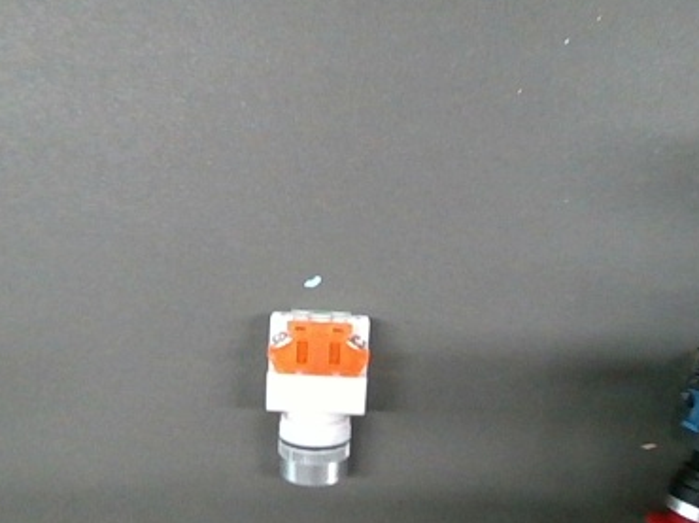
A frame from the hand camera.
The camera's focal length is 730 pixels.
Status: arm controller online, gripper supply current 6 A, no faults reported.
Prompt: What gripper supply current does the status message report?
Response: 6 A

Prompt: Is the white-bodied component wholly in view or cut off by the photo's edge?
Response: Wholly in view

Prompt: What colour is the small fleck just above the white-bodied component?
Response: Light blue

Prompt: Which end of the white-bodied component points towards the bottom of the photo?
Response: Its round, silvery end points towards the bottom.

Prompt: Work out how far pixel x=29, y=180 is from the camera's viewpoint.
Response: 28.1 centimeters

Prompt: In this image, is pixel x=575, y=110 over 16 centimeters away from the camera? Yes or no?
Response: yes

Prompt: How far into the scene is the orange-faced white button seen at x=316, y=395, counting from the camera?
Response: 26.4 centimeters

